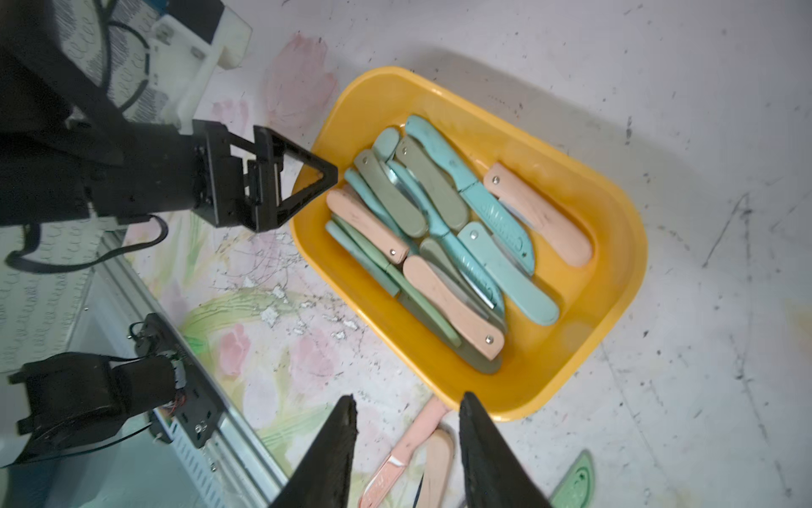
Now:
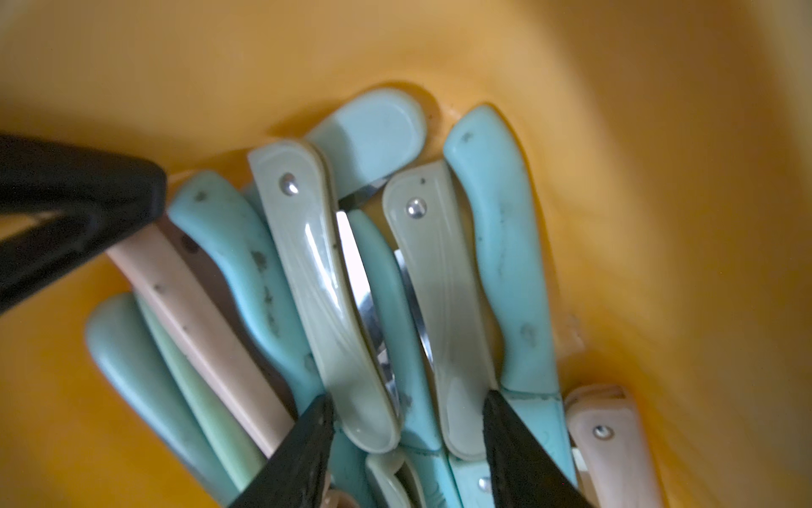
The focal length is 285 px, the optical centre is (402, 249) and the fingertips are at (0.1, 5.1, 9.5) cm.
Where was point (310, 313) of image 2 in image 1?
[382, 194]
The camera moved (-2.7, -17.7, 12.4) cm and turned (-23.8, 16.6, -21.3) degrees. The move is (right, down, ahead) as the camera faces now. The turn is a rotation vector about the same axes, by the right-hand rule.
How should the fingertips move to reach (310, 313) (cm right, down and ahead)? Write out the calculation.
Match in image 1: (382, 194)
Lens distortion: small
Without the rotation = (382, 194) rotated by (23.8, -16.6, 21.3) degrees = (337, 23)
Shift in y = 23 - 313 = -290 px
Pixels from centre = 23 - 249 = -226 px
Depth = (focal length · move down - pixels from centre · move ahead) / shift = (285 · (-17.7) - (-226) · 12.4) / (-290) = (-5044.5 - (-2802.4)) / (-290) = -2242.1 / (-290) = 7.7 cm
Right of the camera = (x - centre x) · depth / focal length = (310 - 402) · 7.7 / 285 = -2.5 cm
Down from the camera = (y - centre y) · depth / focal length = (313 - 249) · 7.7 / 285 = 1.7 cm
From the fingertips = (right, down, depth) - fingertips = (-2.5, 1.7, 7.7) - (0.1, 5.1, 9.5) = (-2.6, -3.4, -1.8) cm
Between the fingers? no
